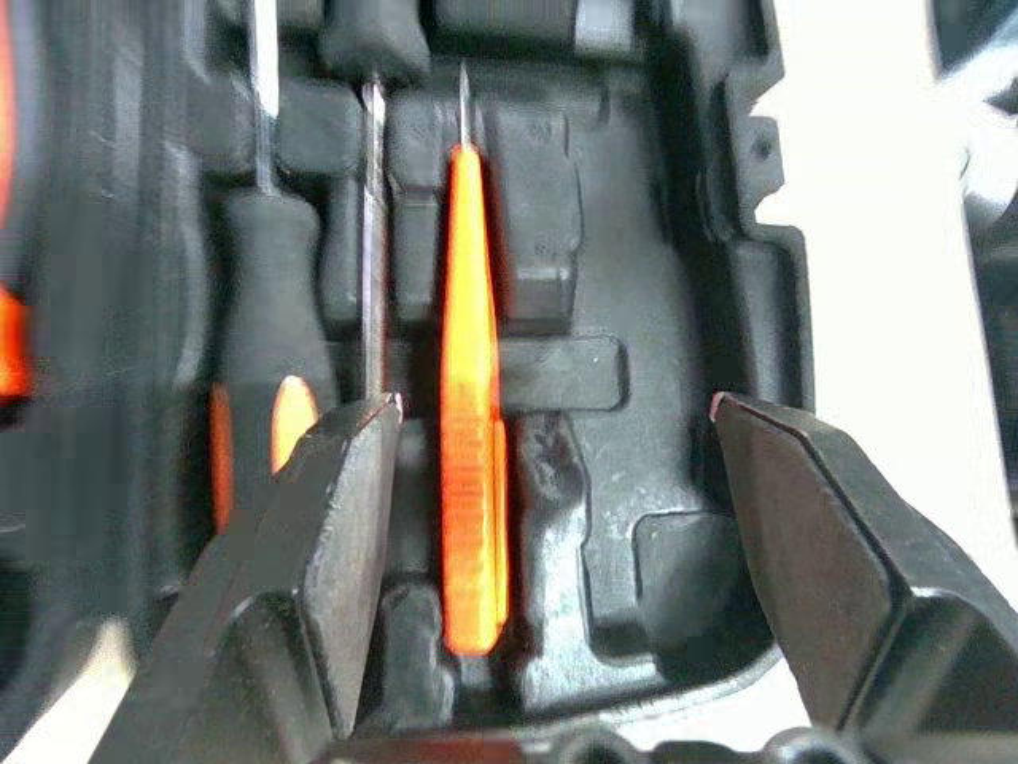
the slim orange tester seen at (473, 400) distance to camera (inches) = 4.9
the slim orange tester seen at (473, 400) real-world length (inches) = 4.2
